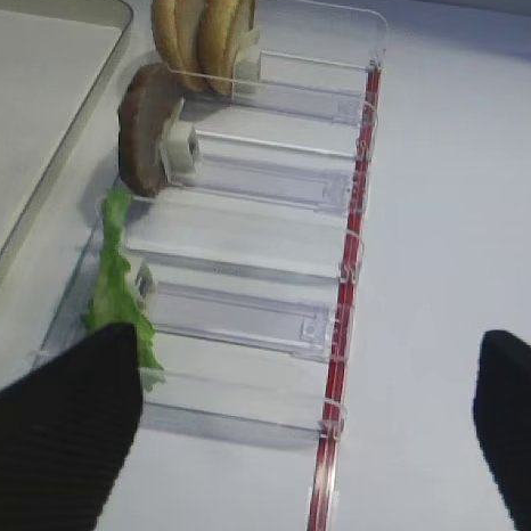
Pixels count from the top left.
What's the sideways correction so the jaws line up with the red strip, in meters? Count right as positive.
+0.017

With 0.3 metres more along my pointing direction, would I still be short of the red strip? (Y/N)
N.

